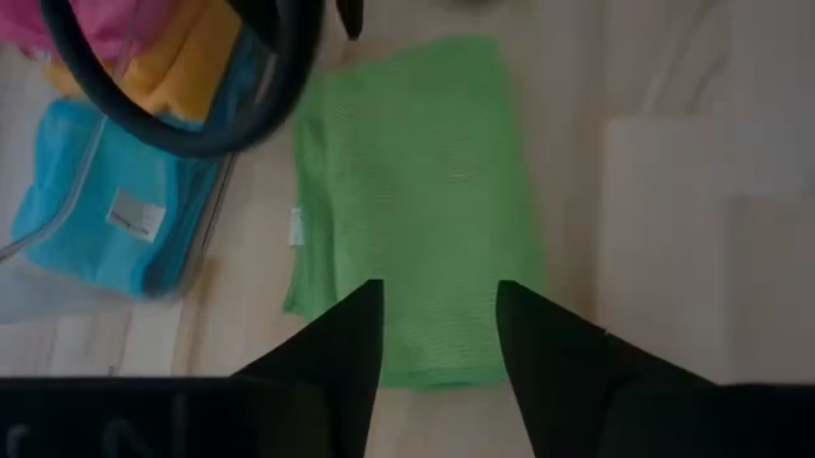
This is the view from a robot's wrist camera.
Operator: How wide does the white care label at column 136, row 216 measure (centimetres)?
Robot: 1.9 cm.
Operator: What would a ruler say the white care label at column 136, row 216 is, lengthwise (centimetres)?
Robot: 2.9 cm.
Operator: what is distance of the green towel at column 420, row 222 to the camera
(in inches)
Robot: 7.4 in.
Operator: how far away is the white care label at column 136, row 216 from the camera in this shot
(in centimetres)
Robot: 23.5 cm.
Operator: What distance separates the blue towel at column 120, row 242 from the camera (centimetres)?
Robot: 23.5 cm.
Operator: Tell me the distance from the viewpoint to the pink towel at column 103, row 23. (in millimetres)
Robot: 190 mm.
